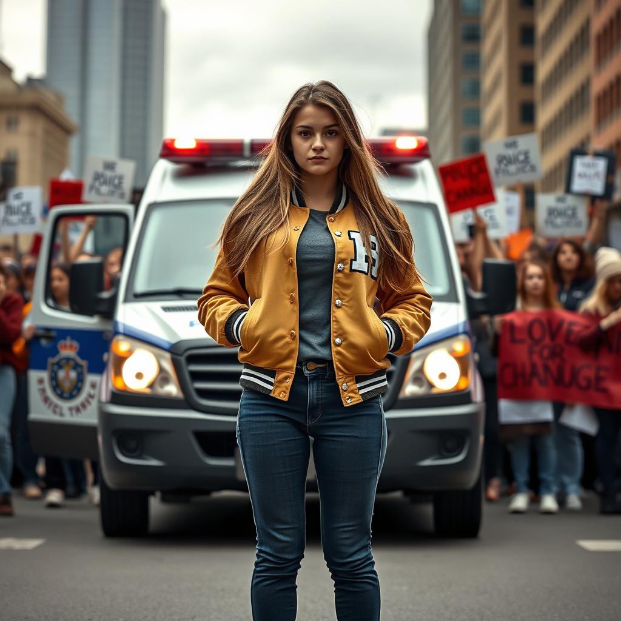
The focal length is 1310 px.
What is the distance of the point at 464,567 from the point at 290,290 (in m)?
3.67

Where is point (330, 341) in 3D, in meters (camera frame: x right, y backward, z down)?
(0.06, -3.78, 0.09)

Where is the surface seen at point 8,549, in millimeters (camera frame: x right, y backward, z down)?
(-1775, -7688, 1404)

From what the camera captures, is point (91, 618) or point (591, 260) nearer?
point (91, 618)

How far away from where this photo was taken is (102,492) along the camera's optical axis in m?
8.00

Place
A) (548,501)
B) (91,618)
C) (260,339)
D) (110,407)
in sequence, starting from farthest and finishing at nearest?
1. (548,501)
2. (110,407)
3. (91,618)
4. (260,339)

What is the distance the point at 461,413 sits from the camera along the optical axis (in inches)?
294

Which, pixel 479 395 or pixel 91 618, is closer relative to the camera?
pixel 91 618

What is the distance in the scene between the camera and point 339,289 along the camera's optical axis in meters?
3.80

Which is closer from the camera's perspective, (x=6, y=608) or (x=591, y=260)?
(x=6, y=608)

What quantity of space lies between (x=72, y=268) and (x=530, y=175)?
8974 mm

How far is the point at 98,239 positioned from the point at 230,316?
29.1ft

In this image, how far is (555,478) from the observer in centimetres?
1066

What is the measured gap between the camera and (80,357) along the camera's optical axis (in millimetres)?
9102

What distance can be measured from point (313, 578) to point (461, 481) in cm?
125

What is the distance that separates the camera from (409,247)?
4.06 metres

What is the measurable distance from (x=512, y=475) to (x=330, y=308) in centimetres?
805

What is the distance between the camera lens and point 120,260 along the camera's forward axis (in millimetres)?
10992

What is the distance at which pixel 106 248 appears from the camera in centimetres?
1230

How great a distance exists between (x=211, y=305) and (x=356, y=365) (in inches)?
20.1

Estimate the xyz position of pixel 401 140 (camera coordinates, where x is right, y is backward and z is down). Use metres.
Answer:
(0.57, -8.26, -1.08)

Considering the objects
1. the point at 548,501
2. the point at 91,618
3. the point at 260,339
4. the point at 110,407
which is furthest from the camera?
the point at 548,501

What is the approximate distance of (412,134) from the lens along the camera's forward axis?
8227 millimetres
